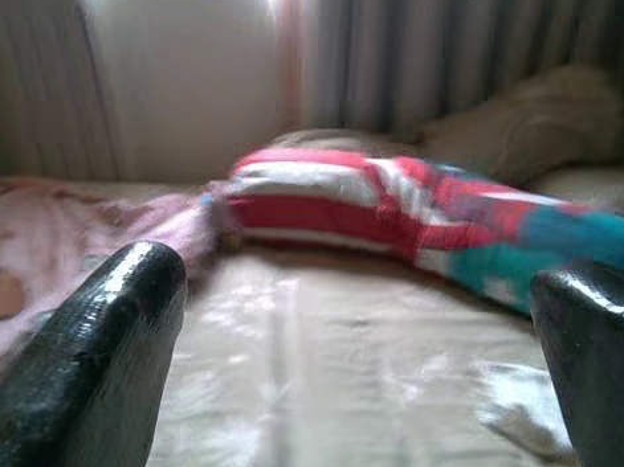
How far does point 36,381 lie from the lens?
6.1 centimetres

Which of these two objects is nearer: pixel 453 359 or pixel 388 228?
pixel 453 359

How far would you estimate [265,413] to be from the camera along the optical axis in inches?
26.96

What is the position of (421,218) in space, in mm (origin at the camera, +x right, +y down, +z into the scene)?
(200, -26, 969)

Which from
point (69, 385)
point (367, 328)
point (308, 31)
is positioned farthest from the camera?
point (308, 31)

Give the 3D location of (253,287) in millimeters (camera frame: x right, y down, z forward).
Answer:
(-106, 99, 964)

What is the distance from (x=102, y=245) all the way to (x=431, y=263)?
62.2cm

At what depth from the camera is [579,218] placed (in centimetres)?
83.5

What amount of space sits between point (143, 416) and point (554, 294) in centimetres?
7.2

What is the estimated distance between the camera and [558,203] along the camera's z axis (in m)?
0.878

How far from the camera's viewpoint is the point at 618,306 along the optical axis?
0.077 metres

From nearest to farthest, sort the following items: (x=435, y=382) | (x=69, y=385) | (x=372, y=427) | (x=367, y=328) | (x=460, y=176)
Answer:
(x=69, y=385)
(x=372, y=427)
(x=435, y=382)
(x=367, y=328)
(x=460, y=176)

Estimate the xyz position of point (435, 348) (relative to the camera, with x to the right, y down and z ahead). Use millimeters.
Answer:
(191, 180, 821)

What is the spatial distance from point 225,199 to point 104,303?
1.031 m

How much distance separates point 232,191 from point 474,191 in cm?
47.7

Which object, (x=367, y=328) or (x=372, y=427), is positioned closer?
(x=372, y=427)

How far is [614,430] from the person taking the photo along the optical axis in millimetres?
74

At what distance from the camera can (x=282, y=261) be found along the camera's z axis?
105.8cm

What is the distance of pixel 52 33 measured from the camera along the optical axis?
4.219 feet

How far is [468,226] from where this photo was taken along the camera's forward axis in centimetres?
90.9

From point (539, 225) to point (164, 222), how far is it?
0.669 m

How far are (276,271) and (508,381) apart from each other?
46.3cm

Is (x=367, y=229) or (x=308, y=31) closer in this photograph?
(x=367, y=229)
